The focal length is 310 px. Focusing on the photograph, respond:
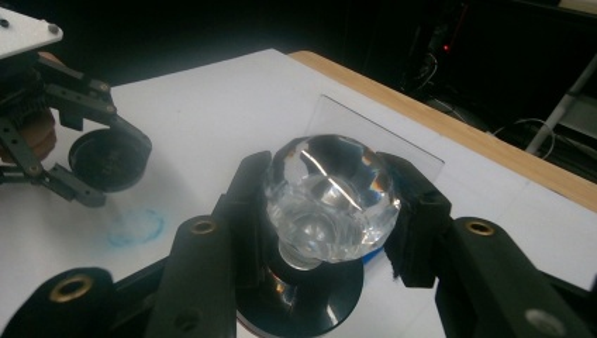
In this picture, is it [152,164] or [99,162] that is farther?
[152,164]

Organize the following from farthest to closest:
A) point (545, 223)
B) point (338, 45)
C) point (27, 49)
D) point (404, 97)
point (338, 45) → point (404, 97) → point (545, 223) → point (27, 49)

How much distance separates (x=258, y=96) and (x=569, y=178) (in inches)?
17.88

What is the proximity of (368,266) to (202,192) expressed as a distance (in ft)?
0.60

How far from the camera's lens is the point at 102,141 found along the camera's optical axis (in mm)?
243

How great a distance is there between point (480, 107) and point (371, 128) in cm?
177.4

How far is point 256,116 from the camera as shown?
1.453 feet

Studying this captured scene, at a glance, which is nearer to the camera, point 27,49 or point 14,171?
point 27,49

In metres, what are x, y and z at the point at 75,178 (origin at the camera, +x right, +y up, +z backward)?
(-0.160, -0.007, -0.218)

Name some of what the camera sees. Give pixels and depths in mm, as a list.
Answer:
- crystal-handled stamp (331, 202): 80 mm

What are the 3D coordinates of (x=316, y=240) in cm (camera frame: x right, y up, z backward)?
(0.5, -1.8, -7.8)

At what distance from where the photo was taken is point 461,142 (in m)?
0.45

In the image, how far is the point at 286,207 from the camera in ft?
0.27

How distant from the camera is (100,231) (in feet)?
0.91

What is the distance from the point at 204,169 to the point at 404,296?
24.2 cm

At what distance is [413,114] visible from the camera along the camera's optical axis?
508 mm

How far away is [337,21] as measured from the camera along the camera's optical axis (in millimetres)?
1412

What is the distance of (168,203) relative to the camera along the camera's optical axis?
30.9cm
